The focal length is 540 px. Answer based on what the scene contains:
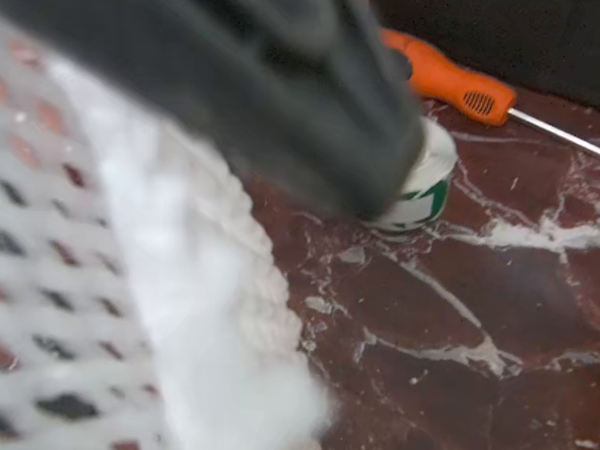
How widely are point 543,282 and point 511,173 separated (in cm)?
6.6

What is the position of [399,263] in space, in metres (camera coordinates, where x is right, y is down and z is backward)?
(0.046, 0.017, -0.271)

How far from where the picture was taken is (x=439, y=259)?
0.27 metres

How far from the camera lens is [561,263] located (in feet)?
0.88

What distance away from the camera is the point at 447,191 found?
299mm

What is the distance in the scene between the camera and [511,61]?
0.34 meters

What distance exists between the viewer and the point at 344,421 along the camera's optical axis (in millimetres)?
223

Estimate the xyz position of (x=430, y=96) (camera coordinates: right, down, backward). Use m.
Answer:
(0.075, -0.072, -0.338)

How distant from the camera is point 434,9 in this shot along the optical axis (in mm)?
349

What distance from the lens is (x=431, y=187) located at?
0.875 feet

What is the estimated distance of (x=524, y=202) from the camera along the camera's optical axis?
0.29 m

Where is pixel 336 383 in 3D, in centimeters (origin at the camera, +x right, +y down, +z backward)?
(1.3, 6.2, -23.3)

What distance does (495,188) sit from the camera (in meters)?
0.30

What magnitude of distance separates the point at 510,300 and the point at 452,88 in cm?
12.5
